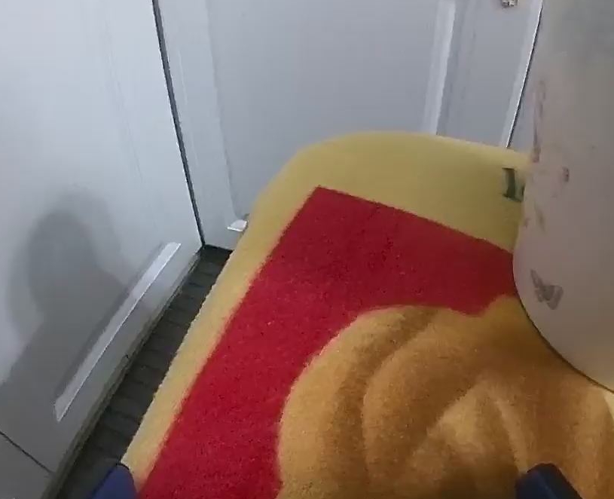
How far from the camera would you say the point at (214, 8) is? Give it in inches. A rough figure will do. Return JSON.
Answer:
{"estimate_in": 20}
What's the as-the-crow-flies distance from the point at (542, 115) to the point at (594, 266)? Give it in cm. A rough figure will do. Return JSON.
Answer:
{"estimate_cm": 4}
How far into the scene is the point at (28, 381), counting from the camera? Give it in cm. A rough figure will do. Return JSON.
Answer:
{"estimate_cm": 46}
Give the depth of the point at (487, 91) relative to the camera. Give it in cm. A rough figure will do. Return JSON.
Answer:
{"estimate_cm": 47}
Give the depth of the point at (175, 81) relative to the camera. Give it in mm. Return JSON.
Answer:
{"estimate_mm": 607}
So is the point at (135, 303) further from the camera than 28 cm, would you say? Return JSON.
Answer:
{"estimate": true}
